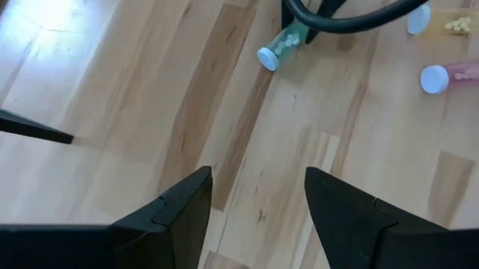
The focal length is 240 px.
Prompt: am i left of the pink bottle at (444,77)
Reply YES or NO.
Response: YES

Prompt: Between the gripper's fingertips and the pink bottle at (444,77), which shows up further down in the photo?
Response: the gripper's fingertips

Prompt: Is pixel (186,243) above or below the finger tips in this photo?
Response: below

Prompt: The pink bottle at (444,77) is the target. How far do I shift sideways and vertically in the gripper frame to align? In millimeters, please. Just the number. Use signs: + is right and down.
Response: [179, -31]

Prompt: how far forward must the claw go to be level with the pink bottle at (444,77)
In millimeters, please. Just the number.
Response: 133

